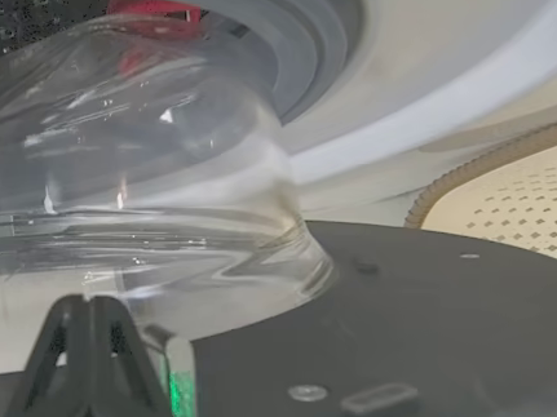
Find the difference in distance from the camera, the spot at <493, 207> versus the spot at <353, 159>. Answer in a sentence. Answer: The range offset of the spot at <493, 207> beyond the spot at <353, 159> is 6 cm.
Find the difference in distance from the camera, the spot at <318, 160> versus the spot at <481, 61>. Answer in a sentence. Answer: The range offset of the spot at <318, 160> beyond the spot at <481, 61> is 11 cm.
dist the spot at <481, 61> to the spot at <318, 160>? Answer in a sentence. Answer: From the spot at <481, 61> to the spot at <318, 160> it is 12 cm.
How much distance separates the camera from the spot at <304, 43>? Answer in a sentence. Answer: The spot at <304, 43> lies at roughly 20 cm from the camera.
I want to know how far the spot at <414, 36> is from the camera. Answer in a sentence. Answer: Looking through the camera, the spot at <414, 36> is about 23 cm away.
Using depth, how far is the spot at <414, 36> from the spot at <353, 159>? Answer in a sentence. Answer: The actual distance between the spot at <414, 36> and the spot at <353, 159> is close to 14 cm.
